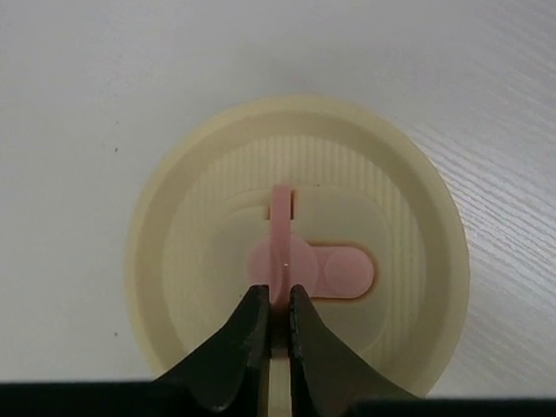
What depth does the camera see the point at (x=172, y=227) at? [m] Format: JSON
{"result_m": 0.161}
I'd like the distance from the camera to the point at (x=25, y=83). [m] Format: JSON
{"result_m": 0.246}
How far back from the lens is the point at (x=331, y=16)? [m] Format: JSON
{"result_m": 0.219}
Compute the depth of the point at (x=97, y=263) in camera coordinates. [m] Format: JSON
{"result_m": 0.234}
Work out whether the point at (x=233, y=249) or the point at (x=381, y=84) is the more distant one. Format: JSON
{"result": "point at (x=381, y=84)"}
